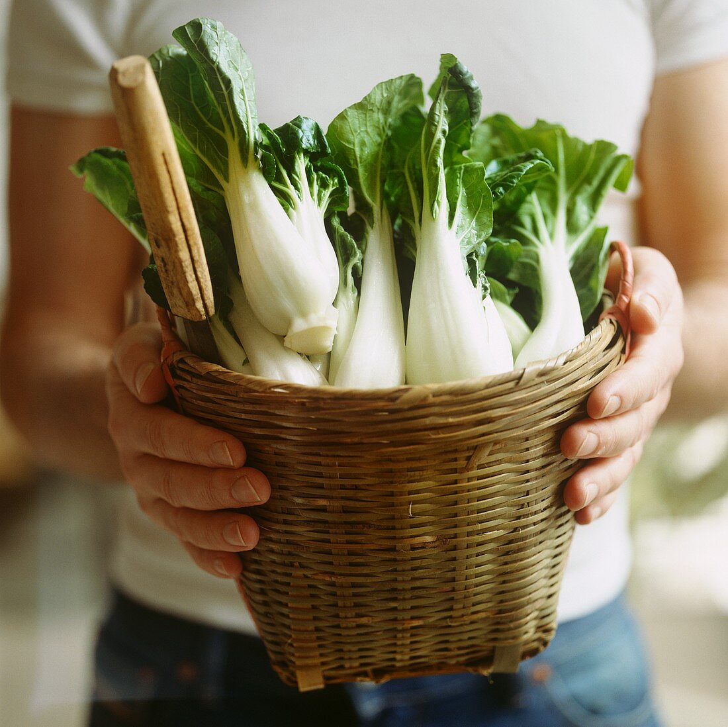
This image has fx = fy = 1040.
The actual distance between the wooden knife handle at (161, 189) and the bok choy at (246, 184) is close to 75 mm.
The real-world distance between the wicker basket at (404, 514) and the woven basket rim at (407, 387) is approximately 56 mm.
The camera sees the wooden knife handle at (161, 189) at a depth of 401 mm.
From the camera's viewpoint, the closer of the bok choy at (246, 184) and the woven basket rim is the woven basket rim.
The wicker basket has a depth from the camera of 429 mm.
The z-distance from the camera to pixel (517, 288) is 531 mm.
